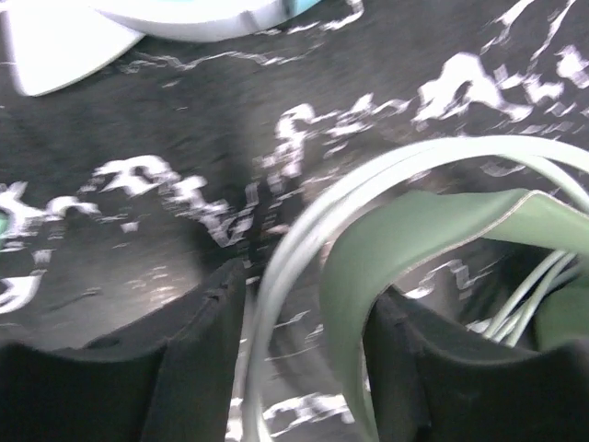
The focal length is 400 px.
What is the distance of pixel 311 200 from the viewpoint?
184mm

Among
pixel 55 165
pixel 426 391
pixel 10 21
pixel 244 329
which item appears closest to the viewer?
pixel 426 391

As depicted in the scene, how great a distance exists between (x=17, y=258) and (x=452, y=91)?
0.207 m

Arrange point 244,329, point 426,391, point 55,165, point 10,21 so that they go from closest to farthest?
point 426,391 → point 10,21 → point 55,165 → point 244,329

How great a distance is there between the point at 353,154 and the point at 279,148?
3.4 centimetres

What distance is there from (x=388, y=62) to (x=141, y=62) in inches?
4.20

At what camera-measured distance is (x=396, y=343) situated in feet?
0.277

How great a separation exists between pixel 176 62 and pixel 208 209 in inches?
2.48

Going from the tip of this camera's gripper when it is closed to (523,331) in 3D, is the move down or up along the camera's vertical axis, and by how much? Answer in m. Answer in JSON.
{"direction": "down", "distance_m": 0.039}

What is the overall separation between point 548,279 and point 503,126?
0.082 metres

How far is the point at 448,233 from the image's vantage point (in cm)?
11.8

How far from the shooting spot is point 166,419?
0.221 feet

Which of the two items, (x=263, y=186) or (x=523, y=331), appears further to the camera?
(x=523, y=331)

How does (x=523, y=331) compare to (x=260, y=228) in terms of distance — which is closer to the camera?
(x=260, y=228)

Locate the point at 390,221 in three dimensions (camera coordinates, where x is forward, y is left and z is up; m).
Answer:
(0.131, -0.032, 0.000)

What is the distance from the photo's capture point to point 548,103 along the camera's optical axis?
0.629 feet

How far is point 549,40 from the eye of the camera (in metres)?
0.187

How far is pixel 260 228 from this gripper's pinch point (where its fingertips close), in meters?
0.040

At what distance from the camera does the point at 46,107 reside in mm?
163

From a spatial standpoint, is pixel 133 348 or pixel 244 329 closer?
pixel 133 348

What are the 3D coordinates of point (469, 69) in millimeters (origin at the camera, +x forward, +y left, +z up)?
(184, -82, 71)

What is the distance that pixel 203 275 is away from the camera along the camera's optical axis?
183 mm

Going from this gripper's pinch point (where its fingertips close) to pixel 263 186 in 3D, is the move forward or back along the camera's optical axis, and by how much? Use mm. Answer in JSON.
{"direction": "forward", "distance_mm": 31}

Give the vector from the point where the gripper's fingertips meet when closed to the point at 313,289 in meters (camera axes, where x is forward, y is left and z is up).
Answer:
(0.041, -0.008, -0.014)

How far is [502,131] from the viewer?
0.191 m

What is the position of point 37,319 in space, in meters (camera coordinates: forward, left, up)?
(0.176, 0.113, -0.043)

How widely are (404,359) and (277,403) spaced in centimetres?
13.9
